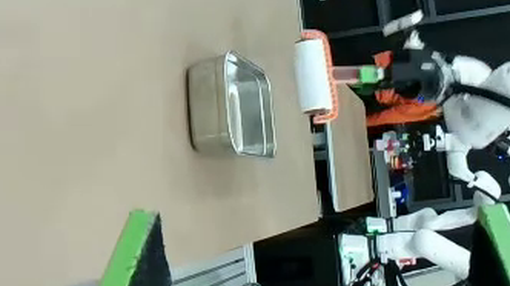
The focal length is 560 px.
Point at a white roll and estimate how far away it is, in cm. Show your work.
Position in the image: (311, 57)
Edge pixels: (309, 40), (316, 113)
Size in pixels = sqrt((316 - 309)^2 + (113 - 40)^2) = 73 px
Physical size: about 10.7 cm
Depth = focal length * physical size / size in pixels = 560 * 10.7 / 73 = 82.1 cm
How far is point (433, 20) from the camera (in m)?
5.093
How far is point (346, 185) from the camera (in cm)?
223.1
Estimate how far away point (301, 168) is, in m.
1.152
